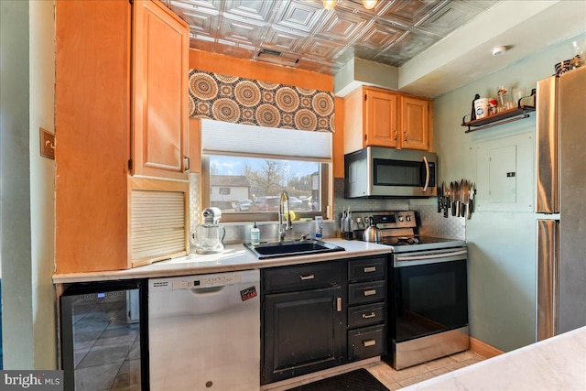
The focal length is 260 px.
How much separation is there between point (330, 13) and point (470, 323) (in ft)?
9.21

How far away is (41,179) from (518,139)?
3.09m

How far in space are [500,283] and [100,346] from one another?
111 inches

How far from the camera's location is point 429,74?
86.7 inches

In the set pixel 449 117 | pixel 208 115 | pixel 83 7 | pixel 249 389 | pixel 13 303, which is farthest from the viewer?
pixel 449 117

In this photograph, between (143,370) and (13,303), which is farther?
(143,370)

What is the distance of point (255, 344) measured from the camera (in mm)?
1653

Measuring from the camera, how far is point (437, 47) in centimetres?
210

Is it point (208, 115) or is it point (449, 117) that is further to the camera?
point (449, 117)

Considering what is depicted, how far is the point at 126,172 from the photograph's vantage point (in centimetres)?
146

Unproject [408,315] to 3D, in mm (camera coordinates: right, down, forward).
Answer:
(931, 964, 2059)

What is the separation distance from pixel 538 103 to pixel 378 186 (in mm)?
1209

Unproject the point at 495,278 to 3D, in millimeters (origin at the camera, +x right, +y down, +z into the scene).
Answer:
(1693, 696, 2139)

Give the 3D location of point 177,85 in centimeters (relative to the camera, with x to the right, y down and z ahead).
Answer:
(-79, -75, 175)

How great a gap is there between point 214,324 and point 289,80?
2.16 m

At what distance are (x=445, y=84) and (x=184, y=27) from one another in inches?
89.0

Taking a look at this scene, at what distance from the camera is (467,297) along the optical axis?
2336 mm

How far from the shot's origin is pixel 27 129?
115 centimetres

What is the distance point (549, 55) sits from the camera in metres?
1.81

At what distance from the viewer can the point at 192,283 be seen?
1.51 meters

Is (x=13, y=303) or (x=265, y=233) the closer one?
(x=13, y=303)

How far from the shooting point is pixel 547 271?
4.88 feet

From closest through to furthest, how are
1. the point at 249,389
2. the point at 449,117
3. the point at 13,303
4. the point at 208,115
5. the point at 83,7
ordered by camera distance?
the point at 13,303, the point at 83,7, the point at 249,389, the point at 208,115, the point at 449,117
